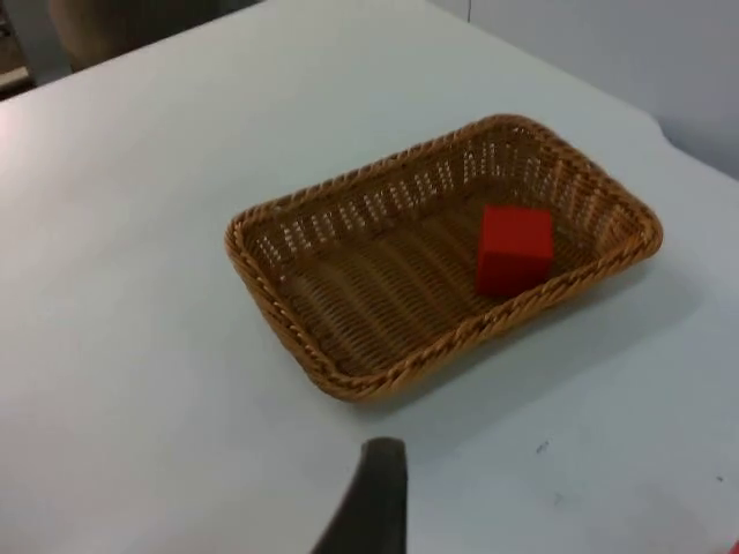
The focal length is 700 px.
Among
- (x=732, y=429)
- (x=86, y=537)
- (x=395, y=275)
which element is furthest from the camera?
(x=395, y=275)

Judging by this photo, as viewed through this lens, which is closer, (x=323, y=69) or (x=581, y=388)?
(x=581, y=388)

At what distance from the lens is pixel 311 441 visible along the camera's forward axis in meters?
0.476

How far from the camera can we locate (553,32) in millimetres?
767

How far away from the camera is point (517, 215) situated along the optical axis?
52.7 centimetres

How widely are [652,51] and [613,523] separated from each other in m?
0.470

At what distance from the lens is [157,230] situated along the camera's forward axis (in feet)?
2.024

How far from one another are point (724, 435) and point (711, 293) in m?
0.134

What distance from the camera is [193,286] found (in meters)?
0.571

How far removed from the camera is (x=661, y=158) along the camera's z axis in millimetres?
685

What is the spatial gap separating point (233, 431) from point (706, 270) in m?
0.400

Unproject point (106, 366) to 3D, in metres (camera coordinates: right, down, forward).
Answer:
(-0.191, 0.051, 0.518)

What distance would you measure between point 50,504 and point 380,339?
0.794 ft

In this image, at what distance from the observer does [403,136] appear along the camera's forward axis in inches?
27.91

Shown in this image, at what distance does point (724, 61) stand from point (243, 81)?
479 mm

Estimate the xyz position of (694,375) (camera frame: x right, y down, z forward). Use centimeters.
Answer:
(23.5, 5.7, 51.3)

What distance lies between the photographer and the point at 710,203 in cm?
64.0

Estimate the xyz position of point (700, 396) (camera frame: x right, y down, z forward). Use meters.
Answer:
(0.234, 0.070, 0.501)

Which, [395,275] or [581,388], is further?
[395,275]

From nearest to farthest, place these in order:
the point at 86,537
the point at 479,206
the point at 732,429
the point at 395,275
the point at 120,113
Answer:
the point at 86,537
the point at 732,429
the point at 395,275
the point at 479,206
the point at 120,113

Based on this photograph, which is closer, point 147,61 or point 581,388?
point 581,388

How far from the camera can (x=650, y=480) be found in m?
0.457

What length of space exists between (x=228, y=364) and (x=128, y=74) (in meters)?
0.430
